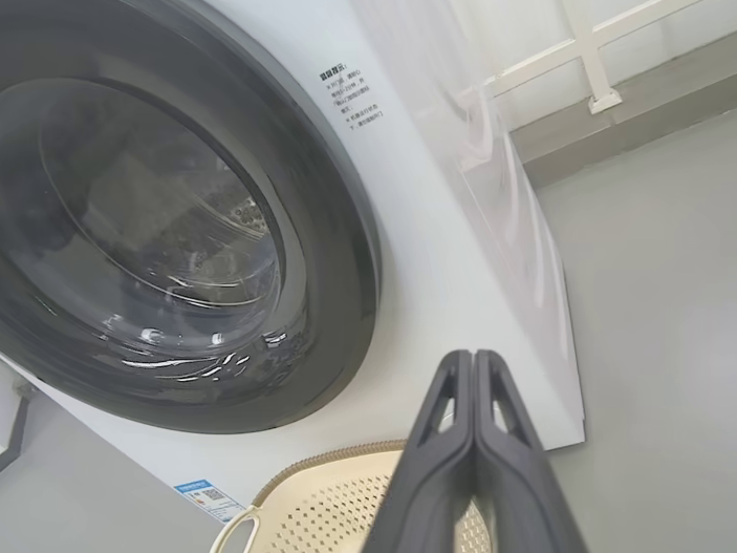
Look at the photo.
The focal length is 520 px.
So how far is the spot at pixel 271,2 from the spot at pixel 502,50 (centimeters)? 105.8 centimeters or so.
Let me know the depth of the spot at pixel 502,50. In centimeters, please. 128.9 centimeters.
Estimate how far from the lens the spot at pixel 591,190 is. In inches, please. Estimated at 42.5 inches.
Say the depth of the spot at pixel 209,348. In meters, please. Roughly 0.593 meters from the viewpoint.
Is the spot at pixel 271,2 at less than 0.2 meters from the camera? No.
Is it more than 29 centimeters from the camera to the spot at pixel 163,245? Yes.
